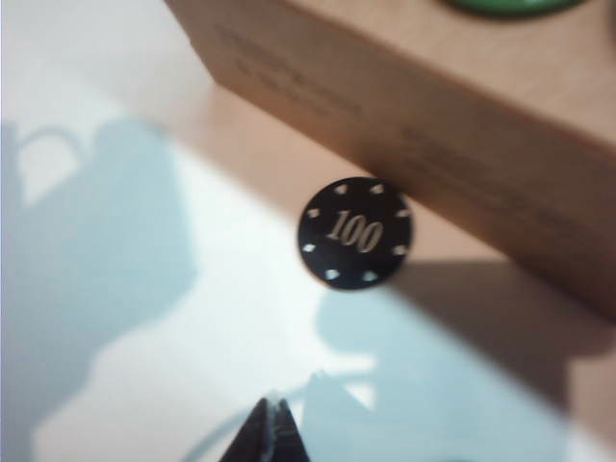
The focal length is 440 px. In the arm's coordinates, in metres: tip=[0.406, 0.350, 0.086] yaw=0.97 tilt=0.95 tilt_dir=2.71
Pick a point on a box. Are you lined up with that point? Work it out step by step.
Box: pixel (484, 115)
Where the gripper would land if it went straight down: (316, 401)
Offset right in the image ≈ 0.047 m
Offset up in the image ≈ 0.049 m
Image right, in the arm's axes = (cos(yaw), sin(yaw)) = (cos(0.97), sin(0.97)) = (0.565, 0.825)
Image up, in the arm's axes = (-sin(yaw), cos(yaw)) = (-0.825, 0.565)
Move = offset right * image right + offset up * image up = 0.047 * (0.565, 0.825) + 0.049 * (-0.825, 0.565) = (-0.014, 0.066) m
New position = tip + move = (0.406, 0.350) + (-0.014, 0.066) = (0.392, 0.416) m
Length of the move = sqrt((-0.014)^2 + 0.066^2) = 0.067 m
Lined up (within 0.02 m)? 0.067 >= 0.02, so no
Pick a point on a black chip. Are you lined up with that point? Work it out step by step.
Black chip: pixel (356, 228)
Where the gripper would land if it went straight down: (316, 401)
Offset right in the image ≈ 0.014 m
Offset up in the image ≈ 0.052 m
Image right, in the arm's axes = (cos(yaw), sin(yaw)) = (cos(0.97), sin(0.97)) = (0.565, 0.825)
Image up, in the arm's axes = (-sin(yaw), cos(yaw)) = (-0.825, 0.565)
Move = offset right * image right + offset up * image up = 0.014 * (0.565, 0.825) + 0.052 * (-0.825, 0.565) = (-0.035, 0.041) m
New position = tip + move = (0.406, 0.350) + (-0.035, 0.041) = (0.371, 0.391) m
Length of the move = sqrt((-0.035)^2 + 0.041^2) = 0.054 m
Lined up (within 0.02 m)? 0.054 >= 0.02, so no
